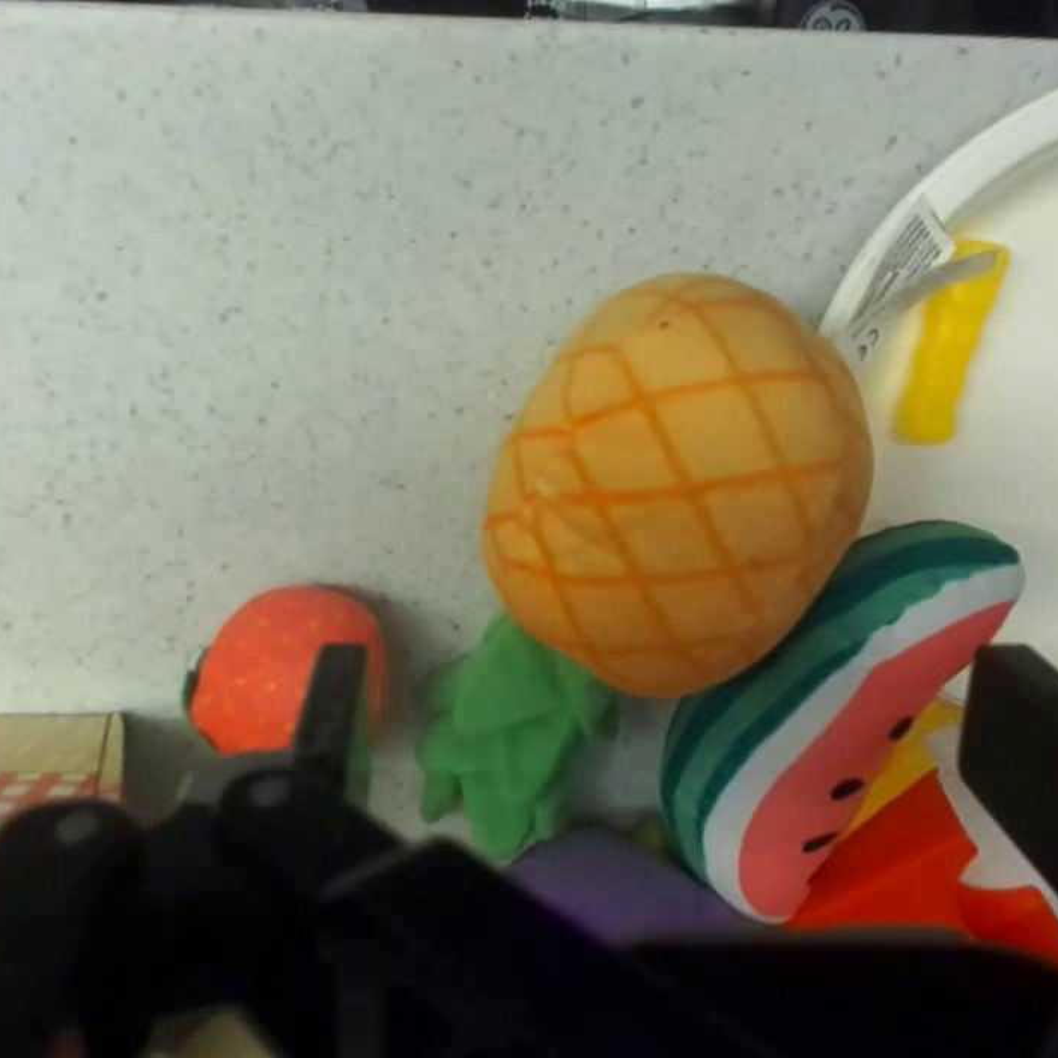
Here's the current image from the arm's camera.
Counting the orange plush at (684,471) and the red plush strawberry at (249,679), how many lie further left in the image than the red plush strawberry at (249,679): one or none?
none
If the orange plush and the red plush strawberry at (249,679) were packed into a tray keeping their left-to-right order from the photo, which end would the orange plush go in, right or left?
right
